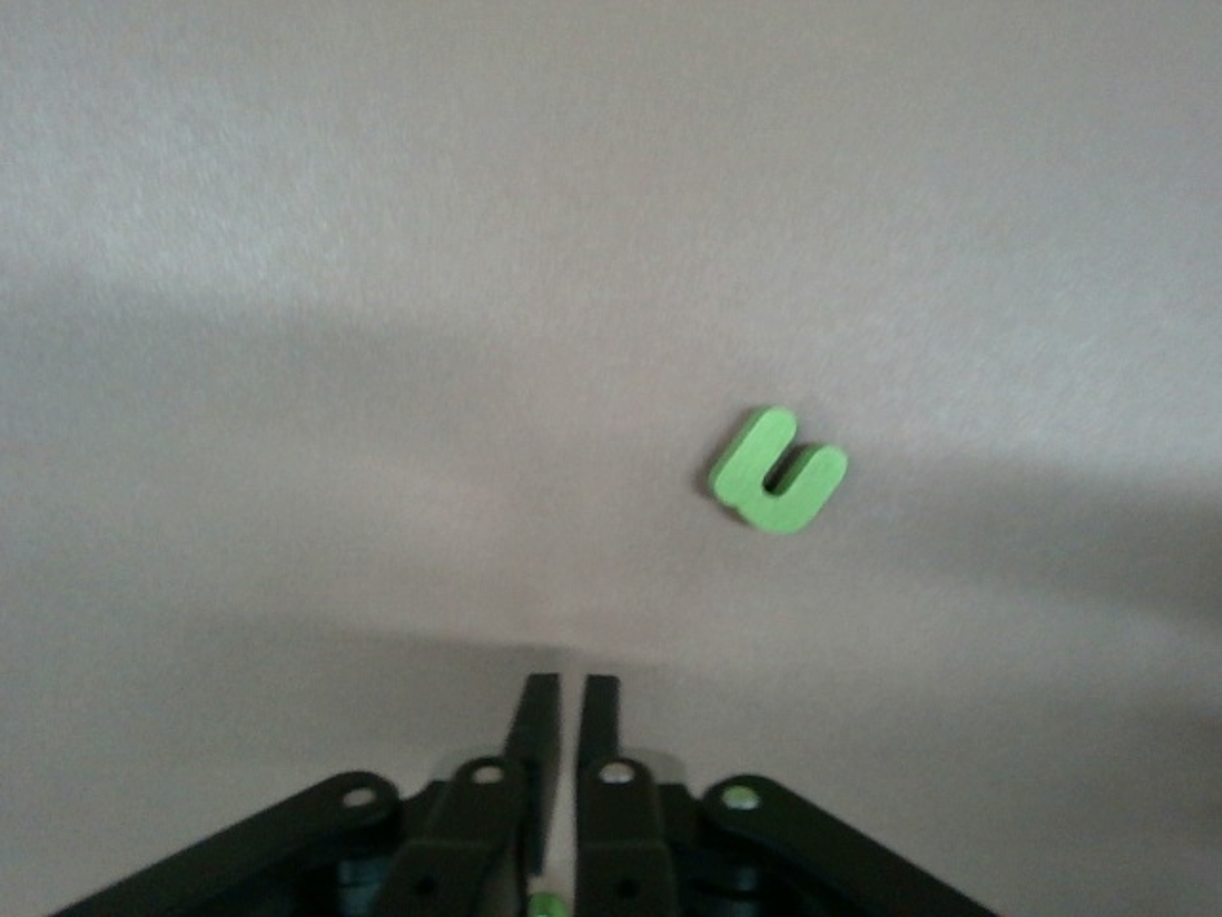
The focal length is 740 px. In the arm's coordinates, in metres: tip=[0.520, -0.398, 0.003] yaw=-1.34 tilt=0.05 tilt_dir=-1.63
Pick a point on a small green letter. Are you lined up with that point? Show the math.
Small green letter: pixel (787, 507)
Where the gripper would land: (571, 726)
Gap right in the picture ≈ 0.049 m
Gap up in the picture ≈ 0.052 m
Picture right, in the arm's axes = (cos(yaw), sin(yaw)) = (cos(-1.34), sin(-1.34)) = (0.229, -0.973)
Picture up, in the arm's axes = (-sin(yaw), cos(yaw)) = (0.973, 0.229)
Move = gap right * picture right + gap up * picture up = 0.049 * (0.229, -0.973) + 0.052 * (0.973, 0.229) = (0.062, -0.036) m
New position = tip + move = (0.520, -0.398) + (0.062, -0.036) = (0.582, -0.434) m
Distance to move = sqrt(0.062^2 + (-0.036)^2) = 0.072 m
Lined up (within 0.02 m)? 0.072 >= 0.02, so no
